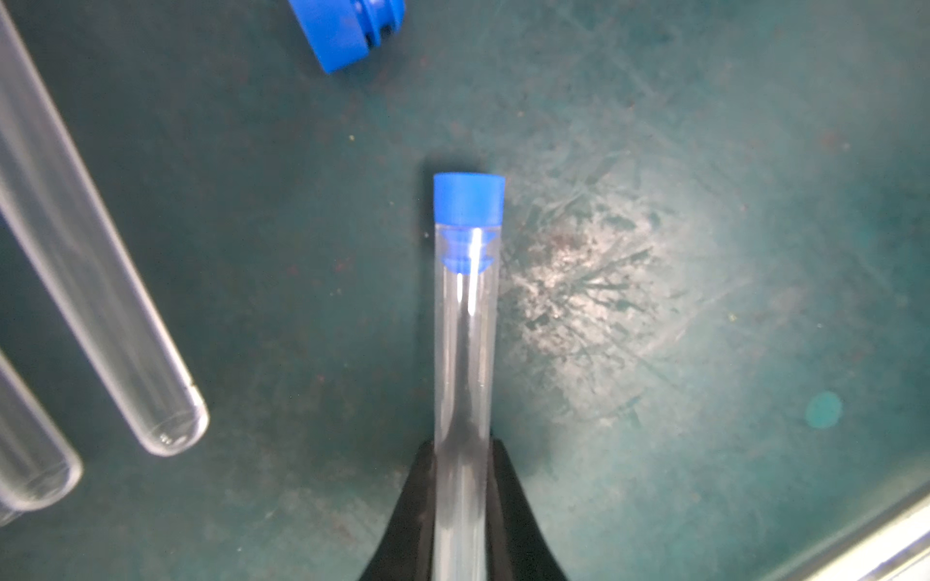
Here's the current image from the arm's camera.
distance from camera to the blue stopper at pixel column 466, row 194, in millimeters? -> Measured from the camera, the blue stopper at pixel column 466, row 194 is 70 millimeters away.
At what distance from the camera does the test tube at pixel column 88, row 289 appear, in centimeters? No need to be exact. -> The z-distance from the camera to the test tube at pixel column 88, row 289 is 8 centimeters.
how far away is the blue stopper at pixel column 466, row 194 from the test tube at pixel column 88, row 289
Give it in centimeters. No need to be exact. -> The distance of the test tube at pixel column 88, row 289 from the blue stopper at pixel column 466, row 194 is about 9 centimeters.
